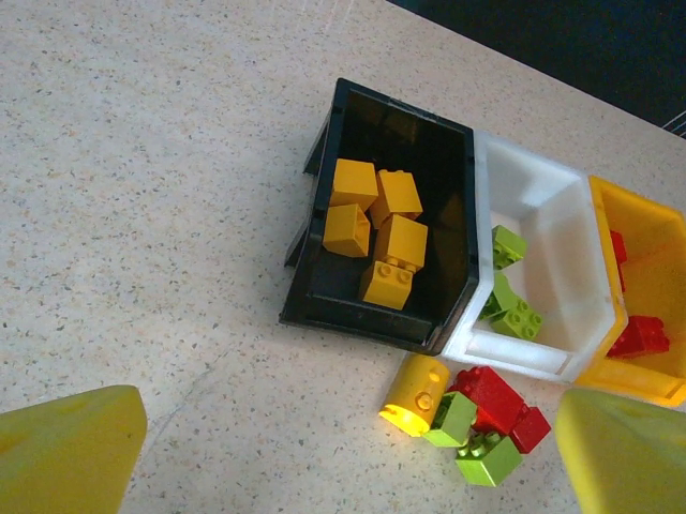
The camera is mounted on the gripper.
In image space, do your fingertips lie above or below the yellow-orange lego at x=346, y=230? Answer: In the photo, the fingertips are below the yellow-orange lego at x=346, y=230.
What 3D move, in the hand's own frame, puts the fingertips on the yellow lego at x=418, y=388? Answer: The TCP reaches the yellow lego at x=418, y=388 after a tool-frame translation of 4.8 cm right, 14.0 cm down and 14.9 cm forward.
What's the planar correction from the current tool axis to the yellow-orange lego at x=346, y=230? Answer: To center the yellow-orange lego at x=346, y=230 on the tool axis, the gripper moves 0.3 cm left and 5.4 cm down.
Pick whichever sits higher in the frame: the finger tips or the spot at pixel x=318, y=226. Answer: In the frame, the spot at pixel x=318, y=226 appears higher than the finger tips.
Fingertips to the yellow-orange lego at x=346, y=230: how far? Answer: Distance from the fingertips to the yellow-orange lego at x=346, y=230: 23.1 cm.
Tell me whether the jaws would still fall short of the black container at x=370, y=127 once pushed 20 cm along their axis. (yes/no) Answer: yes
